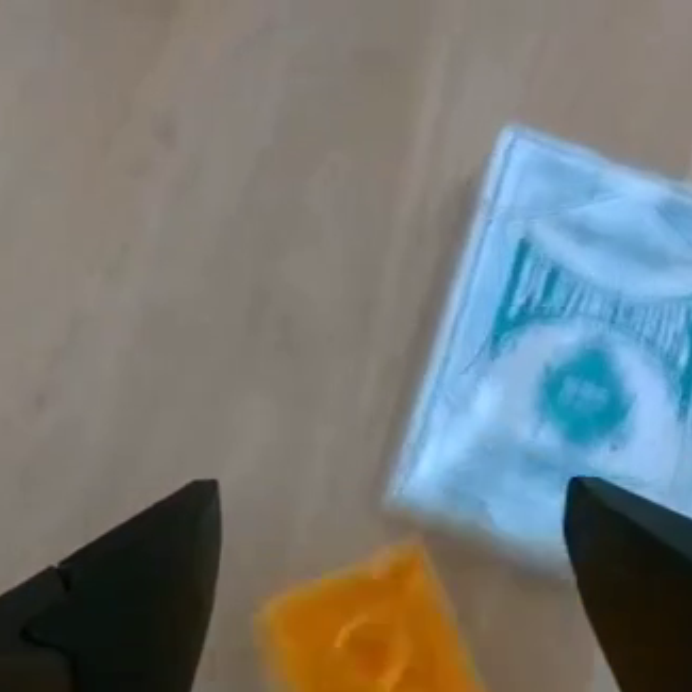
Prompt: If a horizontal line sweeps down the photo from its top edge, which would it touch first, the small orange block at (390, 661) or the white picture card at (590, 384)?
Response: the white picture card

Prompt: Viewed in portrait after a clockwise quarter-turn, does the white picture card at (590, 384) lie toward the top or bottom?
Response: bottom

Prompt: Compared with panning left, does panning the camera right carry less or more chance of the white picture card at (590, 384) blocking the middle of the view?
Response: more

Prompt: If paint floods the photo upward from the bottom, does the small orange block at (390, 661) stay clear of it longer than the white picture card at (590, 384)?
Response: no

